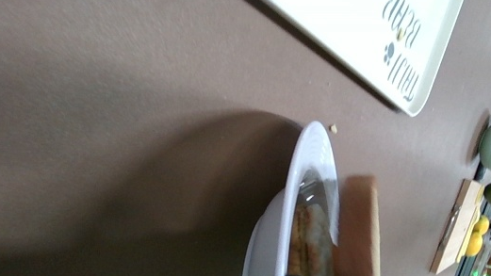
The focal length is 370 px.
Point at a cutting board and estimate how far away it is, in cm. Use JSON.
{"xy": [465, 214], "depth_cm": 92.0}
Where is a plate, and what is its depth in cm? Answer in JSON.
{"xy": [312, 171], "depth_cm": 21.7}
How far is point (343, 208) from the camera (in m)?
0.251
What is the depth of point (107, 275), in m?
0.169
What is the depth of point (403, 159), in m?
0.453
